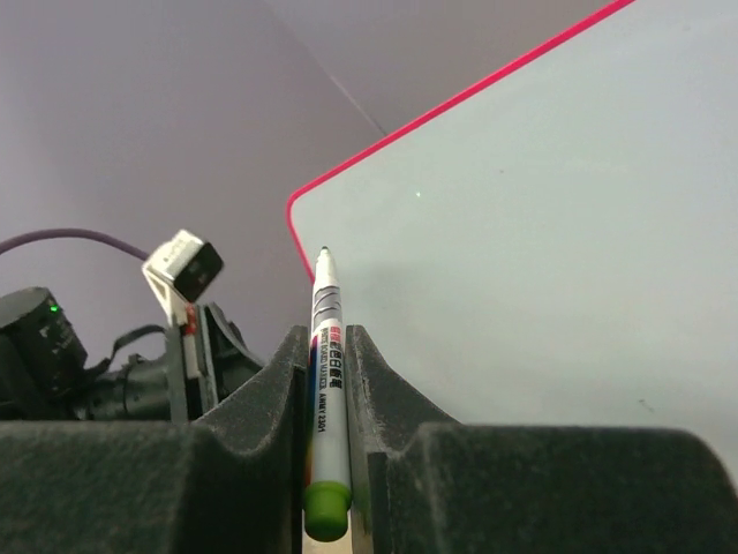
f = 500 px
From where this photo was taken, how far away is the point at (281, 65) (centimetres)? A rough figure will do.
84 centimetres

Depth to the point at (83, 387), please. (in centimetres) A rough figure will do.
31 centimetres

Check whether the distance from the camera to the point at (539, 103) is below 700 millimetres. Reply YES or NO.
YES

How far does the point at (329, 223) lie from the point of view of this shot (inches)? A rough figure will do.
17 inches

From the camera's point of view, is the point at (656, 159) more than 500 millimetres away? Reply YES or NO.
NO

